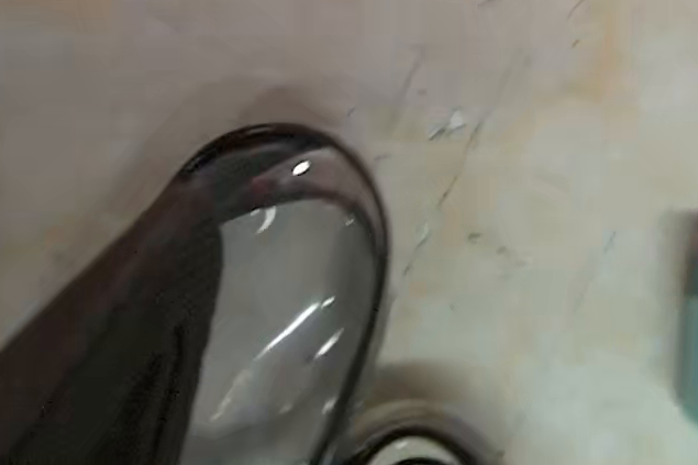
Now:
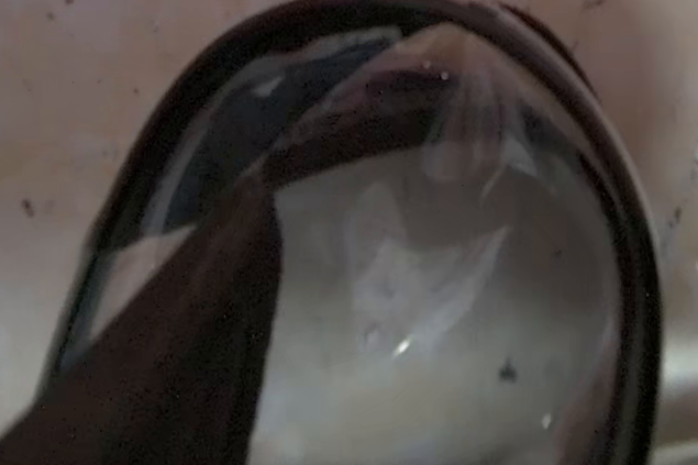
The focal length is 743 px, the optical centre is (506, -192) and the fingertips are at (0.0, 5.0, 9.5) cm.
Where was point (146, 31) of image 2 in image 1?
[150, 157]
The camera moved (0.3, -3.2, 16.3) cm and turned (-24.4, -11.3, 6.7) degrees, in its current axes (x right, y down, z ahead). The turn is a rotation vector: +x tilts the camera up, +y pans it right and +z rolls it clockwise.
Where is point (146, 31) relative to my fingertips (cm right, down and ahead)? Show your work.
In image 1: (150, 157)
Lens distortion: small
Without the rotation = (150, 157) rotated by (24.4, 11.3, -6.7) degrees = (362, -168)
Shift in x = 362 − 146 = 216 px
Pixels from centre = 362 − 506 = -144 px
Depth = (focal length × move right − pixels from centre × move ahead) ÷ shift = (743 × 0.3 − (-144) × 16.3) ÷ 216 = (222.9 − (-2347.2)) ÷ 216 = 2570.1 ÷ 216 = 11.9 cm
Right of the camera ≈ -5.8 cm
Down from the camera ≈ 3.3 cm
From the fingertips = (right, down, depth) − fingertips = (-5.8, 3.3, 11.9) − (0.0, 5.0, 9.5) = (-5.8, -1.7, 2.4) cm
If I closed now, would that point be between the fingertips? no
